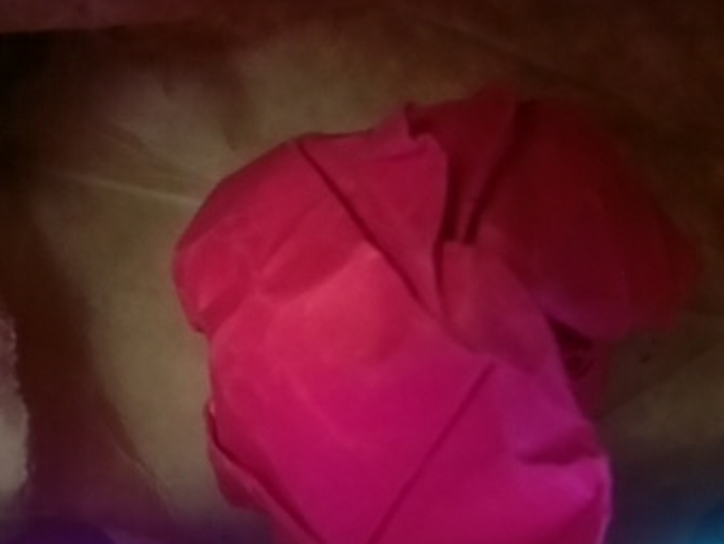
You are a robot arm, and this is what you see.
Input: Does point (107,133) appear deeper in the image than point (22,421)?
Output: yep
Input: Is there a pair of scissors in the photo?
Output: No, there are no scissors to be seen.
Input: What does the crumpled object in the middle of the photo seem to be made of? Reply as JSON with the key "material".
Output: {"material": "paper"}
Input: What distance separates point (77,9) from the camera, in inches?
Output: 3.3 inches
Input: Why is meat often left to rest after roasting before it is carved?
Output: Resting helps the meat hold on to its juices when it is cut.
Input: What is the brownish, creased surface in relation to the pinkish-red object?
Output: The brownish surface is underneath and behind the pinkish-red object.
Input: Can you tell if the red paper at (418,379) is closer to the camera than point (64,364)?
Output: yep
